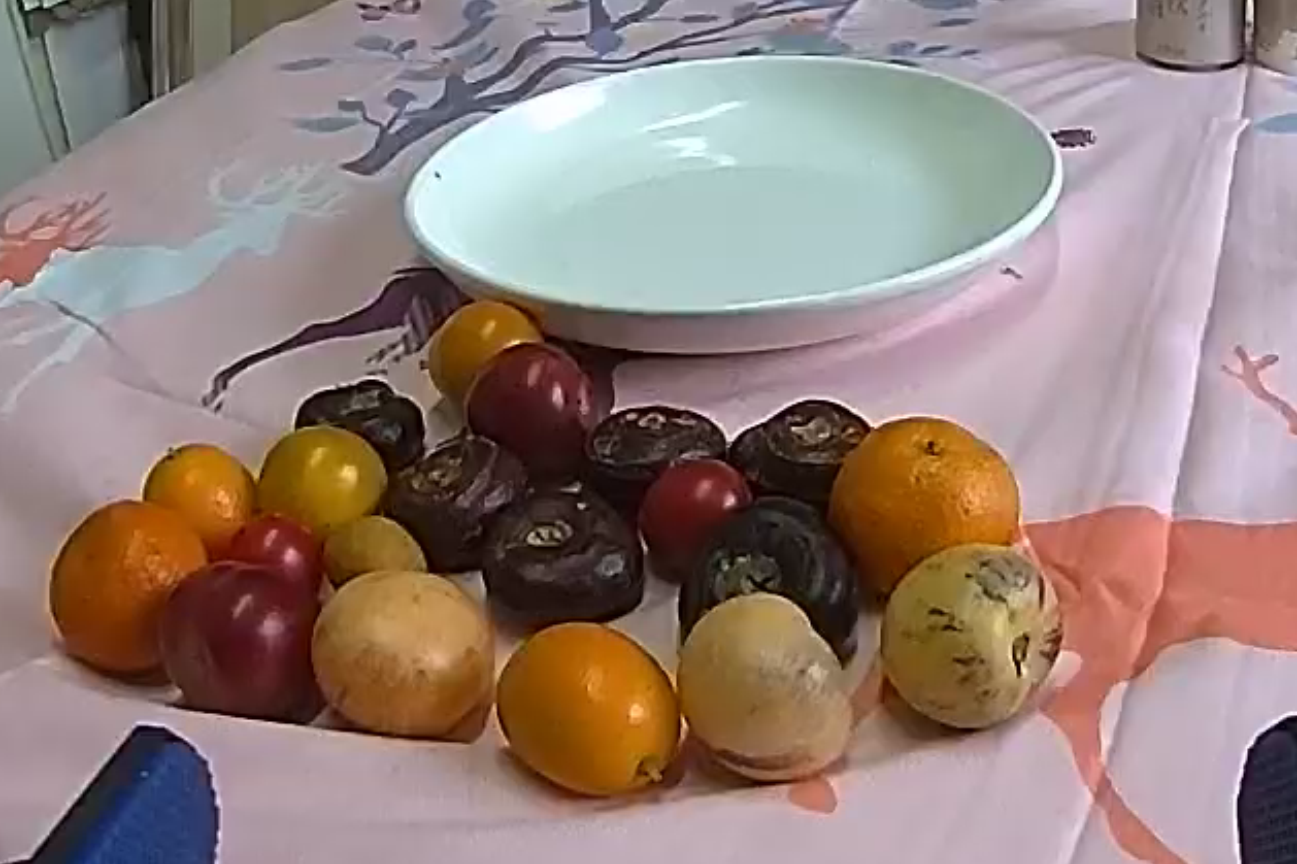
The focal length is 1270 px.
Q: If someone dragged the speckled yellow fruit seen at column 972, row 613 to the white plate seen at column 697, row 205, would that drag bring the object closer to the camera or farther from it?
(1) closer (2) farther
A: 2
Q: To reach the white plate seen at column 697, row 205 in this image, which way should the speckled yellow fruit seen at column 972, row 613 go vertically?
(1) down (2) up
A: 2
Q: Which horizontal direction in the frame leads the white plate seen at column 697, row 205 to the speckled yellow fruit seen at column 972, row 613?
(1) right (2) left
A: 1
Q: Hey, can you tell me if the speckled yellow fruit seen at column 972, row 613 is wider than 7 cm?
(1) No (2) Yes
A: 1
